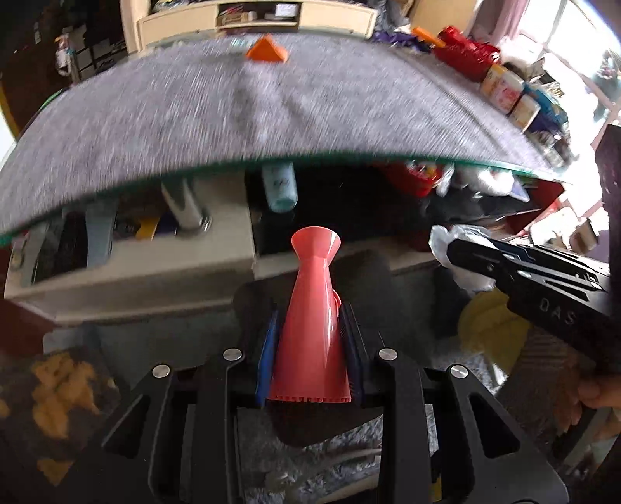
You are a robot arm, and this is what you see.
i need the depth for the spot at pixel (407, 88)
23.8cm
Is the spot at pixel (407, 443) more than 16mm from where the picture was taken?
yes
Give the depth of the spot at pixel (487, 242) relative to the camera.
12.9cm
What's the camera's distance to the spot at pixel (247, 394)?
6.0cm
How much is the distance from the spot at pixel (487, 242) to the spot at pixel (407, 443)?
14.1cm
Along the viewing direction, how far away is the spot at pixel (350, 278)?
27.5cm
